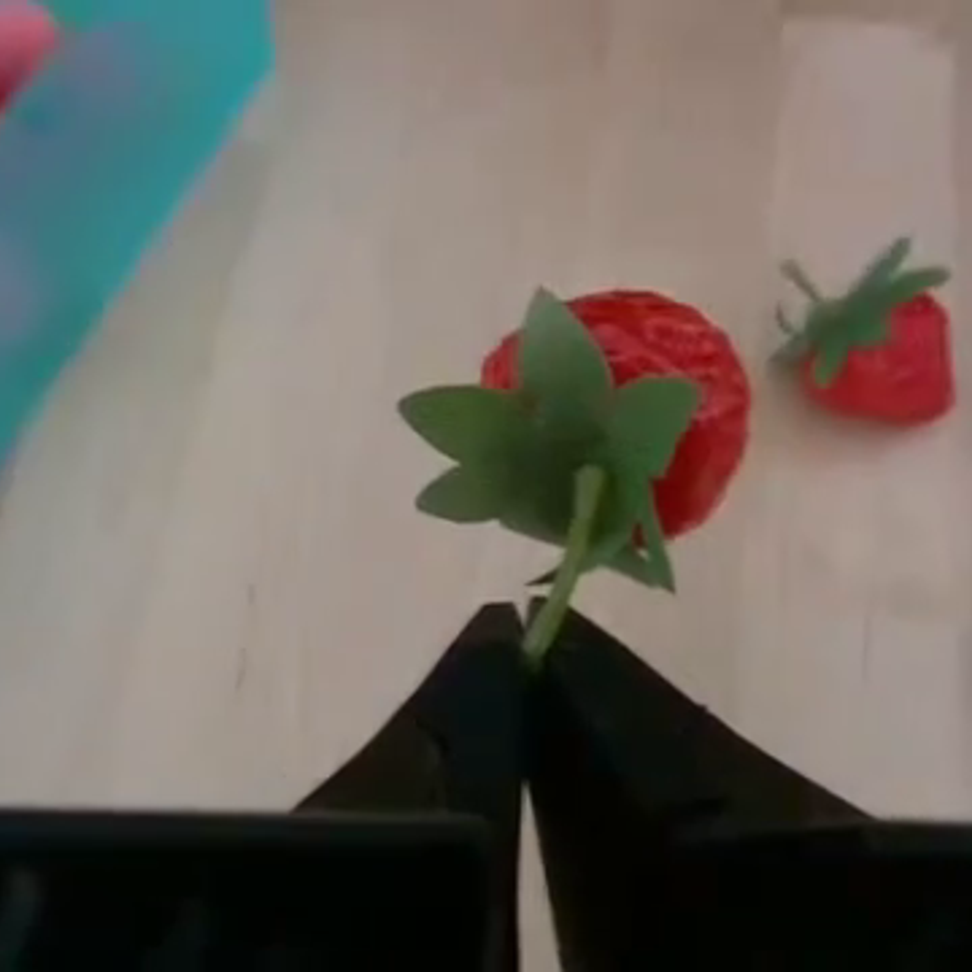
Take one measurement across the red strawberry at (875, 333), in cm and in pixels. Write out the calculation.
Physical span ≈ 3.5 cm
Edge pixels: (788, 340), (947, 329)
Span in pixels = √((947 - 788)² + (340 - 329)²) = 159 px
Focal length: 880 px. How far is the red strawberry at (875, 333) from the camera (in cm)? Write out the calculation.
Distance = focal length · physical span / span in pixels = 880 · 3.5 / 159 = 19.4 cm
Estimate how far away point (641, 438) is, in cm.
10.1
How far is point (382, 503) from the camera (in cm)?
22.0
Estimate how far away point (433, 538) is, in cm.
21.6
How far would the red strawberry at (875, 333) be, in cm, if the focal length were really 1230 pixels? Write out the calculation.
Distance = focal length · physical span / span in pixels = 1230 · 3.5 / 159 = 27.1 cm
